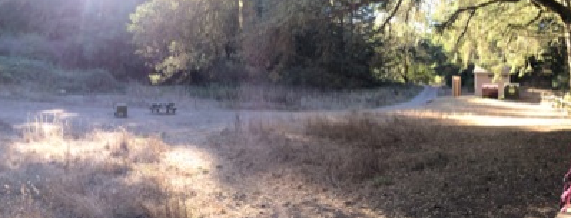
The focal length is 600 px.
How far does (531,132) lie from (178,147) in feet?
28.0

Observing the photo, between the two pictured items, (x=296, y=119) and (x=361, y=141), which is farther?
(x=296, y=119)

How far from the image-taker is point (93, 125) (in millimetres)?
18195

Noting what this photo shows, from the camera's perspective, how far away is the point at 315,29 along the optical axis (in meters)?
10.9

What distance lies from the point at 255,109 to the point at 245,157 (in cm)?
1757

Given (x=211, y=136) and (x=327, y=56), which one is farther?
(x=211, y=136)

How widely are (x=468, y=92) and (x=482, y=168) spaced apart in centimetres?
4622

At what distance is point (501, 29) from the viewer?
20833mm

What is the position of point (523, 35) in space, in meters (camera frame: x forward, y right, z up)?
(21.08, 8.54, 2.65)

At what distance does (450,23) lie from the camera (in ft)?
46.0

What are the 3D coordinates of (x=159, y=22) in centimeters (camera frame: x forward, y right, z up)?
(1096, -226, 156)

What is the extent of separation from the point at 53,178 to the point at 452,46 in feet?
47.9

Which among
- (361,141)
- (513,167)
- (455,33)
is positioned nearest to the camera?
(513,167)

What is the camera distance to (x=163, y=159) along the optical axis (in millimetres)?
12320

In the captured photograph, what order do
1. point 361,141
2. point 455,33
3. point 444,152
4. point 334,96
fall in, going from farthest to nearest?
1. point 334,96
2. point 455,33
3. point 361,141
4. point 444,152

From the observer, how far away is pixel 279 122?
16731 mm

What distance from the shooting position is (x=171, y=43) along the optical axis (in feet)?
39.0

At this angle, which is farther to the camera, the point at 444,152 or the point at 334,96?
the point at 334,96

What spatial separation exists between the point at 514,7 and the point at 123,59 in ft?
103

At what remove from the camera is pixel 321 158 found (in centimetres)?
1111

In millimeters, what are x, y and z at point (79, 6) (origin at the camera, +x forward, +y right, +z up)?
(48368, -16194, 8083)

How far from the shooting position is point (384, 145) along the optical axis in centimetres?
1264

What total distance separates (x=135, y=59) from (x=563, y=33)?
30.8 m
